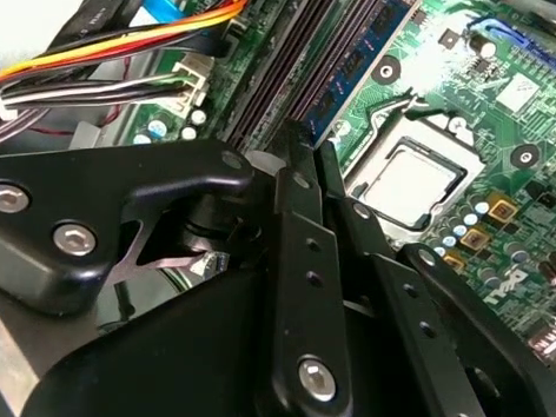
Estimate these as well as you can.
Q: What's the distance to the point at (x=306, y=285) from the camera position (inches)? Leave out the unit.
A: 3.3
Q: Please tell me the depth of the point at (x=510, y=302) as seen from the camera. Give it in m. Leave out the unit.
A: 0.252
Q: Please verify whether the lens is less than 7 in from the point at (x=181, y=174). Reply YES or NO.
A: YES
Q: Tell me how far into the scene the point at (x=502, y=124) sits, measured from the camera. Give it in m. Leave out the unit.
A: 0.196
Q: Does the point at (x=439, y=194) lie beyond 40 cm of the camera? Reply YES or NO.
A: NO
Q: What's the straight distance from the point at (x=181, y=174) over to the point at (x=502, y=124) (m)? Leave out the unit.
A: 0.152
